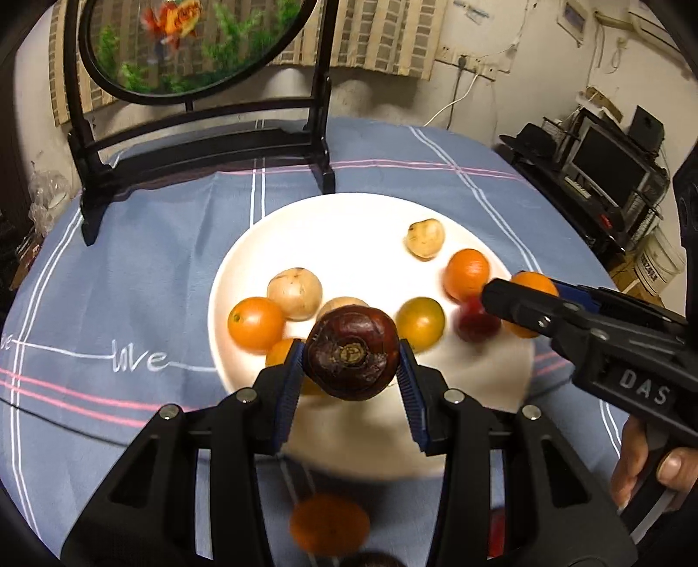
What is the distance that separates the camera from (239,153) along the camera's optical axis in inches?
12.12

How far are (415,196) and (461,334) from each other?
0.198 meters

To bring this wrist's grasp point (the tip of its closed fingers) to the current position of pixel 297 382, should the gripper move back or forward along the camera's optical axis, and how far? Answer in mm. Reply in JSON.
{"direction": "back", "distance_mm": 30}

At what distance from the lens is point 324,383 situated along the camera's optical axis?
104 mm

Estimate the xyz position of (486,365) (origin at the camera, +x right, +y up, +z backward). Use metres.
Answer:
(0.110, -0.072, -0.187)

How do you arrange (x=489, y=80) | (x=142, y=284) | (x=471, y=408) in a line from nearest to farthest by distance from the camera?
(x=471, y=408)
(x=142, y=284)
(x=489, y=80)

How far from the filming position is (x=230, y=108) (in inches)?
10.17

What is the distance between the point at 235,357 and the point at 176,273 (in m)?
0.116

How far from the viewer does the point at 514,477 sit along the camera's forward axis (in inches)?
1.90

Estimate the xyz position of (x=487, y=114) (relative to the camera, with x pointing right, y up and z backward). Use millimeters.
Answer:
(636, 745, -951)

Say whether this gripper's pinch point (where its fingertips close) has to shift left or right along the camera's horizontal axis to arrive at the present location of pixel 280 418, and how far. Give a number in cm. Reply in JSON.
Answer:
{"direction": "left", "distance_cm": 2.0}

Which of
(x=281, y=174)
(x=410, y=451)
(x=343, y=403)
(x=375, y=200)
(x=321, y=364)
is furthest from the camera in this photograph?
(x=281, y=174)

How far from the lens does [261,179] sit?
33.1cm

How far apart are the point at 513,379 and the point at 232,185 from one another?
0.367m

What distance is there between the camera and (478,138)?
104.1 cm

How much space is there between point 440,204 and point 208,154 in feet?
1.024

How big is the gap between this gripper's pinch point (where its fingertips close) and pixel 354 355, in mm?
29

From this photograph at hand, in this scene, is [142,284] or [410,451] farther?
[142,284]

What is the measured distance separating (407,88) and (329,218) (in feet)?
3.001

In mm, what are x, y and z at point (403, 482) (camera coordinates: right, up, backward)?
(35, -131, -131)

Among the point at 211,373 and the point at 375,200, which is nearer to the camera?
the point at 211,373

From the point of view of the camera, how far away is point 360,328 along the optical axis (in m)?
0.105

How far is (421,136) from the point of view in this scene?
46.3 cm

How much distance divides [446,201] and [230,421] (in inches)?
13.54

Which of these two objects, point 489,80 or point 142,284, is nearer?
point 142,284

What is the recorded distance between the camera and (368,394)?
0.336 feet

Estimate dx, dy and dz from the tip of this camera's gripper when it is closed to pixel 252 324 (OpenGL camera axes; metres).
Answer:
(-0.057, 0.007, -0.019)
